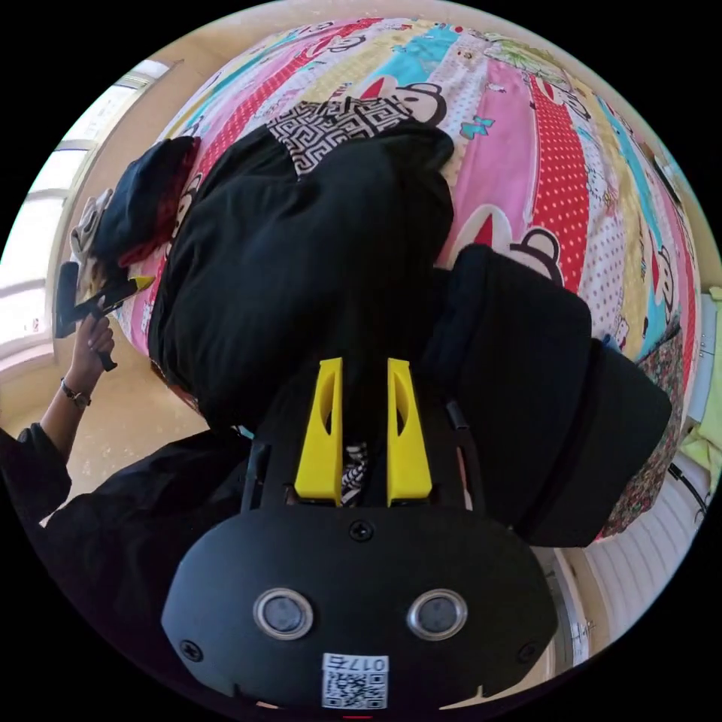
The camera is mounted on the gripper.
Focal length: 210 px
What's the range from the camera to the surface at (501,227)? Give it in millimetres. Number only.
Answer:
173
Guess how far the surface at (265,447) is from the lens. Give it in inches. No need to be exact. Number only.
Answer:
3
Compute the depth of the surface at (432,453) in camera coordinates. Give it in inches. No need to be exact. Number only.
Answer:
3
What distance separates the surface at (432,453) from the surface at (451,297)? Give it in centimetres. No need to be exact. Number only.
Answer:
11
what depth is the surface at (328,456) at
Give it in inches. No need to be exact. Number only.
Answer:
3
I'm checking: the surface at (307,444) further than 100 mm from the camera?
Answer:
No
